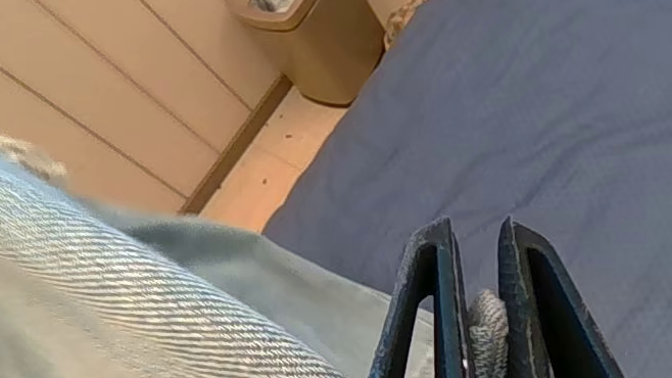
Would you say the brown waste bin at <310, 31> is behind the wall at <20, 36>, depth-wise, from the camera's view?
yes

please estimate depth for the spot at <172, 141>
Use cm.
154.0 centimeters

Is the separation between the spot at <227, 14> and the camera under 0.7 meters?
no

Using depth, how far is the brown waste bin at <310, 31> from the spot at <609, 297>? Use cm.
104.6 centimeters

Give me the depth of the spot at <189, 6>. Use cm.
144.0 centimeters

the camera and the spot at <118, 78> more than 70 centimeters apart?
yes

